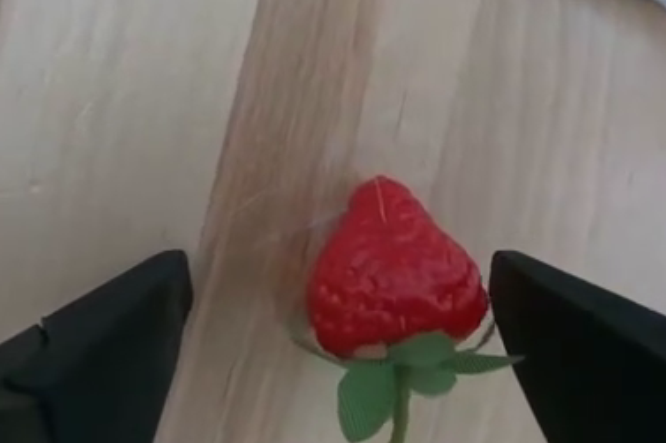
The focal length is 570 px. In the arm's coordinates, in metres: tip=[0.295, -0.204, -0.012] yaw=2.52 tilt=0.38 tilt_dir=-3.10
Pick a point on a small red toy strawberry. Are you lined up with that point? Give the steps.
Small red toy strawberry: pixel (394, 290)
Going straight down, the gripper lands at: (340, 282)
Error right in the picture ≈ -0.001 m
Error up in the picture ≈ 0.005 m
Picture right, in the arm's axes = (cos(yaw), sin(yaw)) = (cos(2.52), sin(2.52)) = (-0.813, 0.582)
Picture up, in the arm's axes = (-sin(yaw), cos(yaw)) = (-0.582, -0.813)
Move = error right × picture right + error up × picture up = -0.001 × (-0.813, 0.582) + 0.005 × (-0.582, -0.813) = (-0.002, -0.005) m
Goal = tip + move = (0.295, -0.204) + (-0.002, -0.005) = (0.293, -0.209) m
Distance to move = √((-0.002)² + (-0.005)²) = 0.005 m
Lined up (within 0.02 m)? 0.005 < 0.02, so yes
